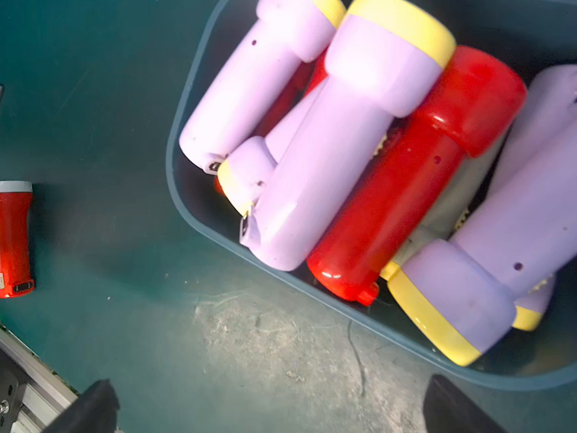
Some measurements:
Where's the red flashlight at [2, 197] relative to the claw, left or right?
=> left
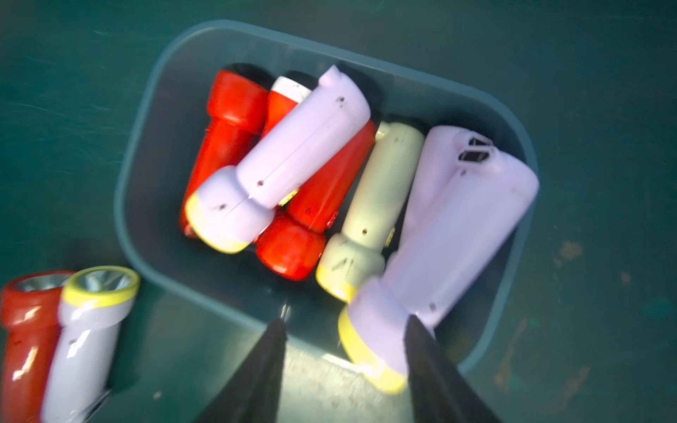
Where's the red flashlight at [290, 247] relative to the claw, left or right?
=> left
